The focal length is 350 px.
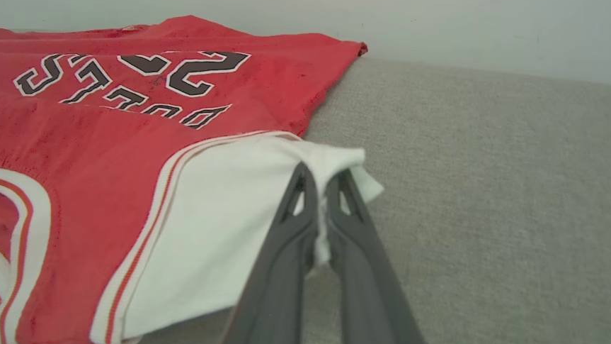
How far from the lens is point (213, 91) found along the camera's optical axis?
0.310 meters

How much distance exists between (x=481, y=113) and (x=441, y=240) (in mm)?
133

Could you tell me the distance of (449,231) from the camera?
0.649 feet

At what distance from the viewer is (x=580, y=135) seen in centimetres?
25.0

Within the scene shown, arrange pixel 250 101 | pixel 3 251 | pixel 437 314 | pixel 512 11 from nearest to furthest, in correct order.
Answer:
1. pixel 437 314
2. pixel 3 251
3. pixel 250 101
4. pixel 512 11

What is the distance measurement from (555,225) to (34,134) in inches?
14.25

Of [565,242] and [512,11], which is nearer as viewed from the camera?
[565,242]

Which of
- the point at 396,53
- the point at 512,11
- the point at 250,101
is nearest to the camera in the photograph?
the point at 250,101

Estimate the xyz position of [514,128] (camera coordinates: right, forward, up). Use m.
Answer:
(0.162, 0.259, 0.034)

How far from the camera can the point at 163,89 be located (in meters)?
0.315

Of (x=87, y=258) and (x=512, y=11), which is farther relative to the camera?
(x=512, y=11)

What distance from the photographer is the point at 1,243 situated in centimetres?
20.9

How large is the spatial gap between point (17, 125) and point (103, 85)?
79mm

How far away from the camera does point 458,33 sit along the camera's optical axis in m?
0.452

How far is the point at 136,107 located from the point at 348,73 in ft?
0.637

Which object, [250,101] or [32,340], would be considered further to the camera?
[250,101]

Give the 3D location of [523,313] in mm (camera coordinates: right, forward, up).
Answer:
(106, 167, -69)

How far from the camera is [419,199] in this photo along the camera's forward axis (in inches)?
8.43

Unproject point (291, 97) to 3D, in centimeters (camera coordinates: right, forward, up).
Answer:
(-1.3, 29.3, 6.4)

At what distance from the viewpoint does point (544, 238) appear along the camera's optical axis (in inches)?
7.55

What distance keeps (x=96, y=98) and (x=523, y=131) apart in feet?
1.164

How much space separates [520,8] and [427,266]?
39.4 cm

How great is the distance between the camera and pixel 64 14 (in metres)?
0.672
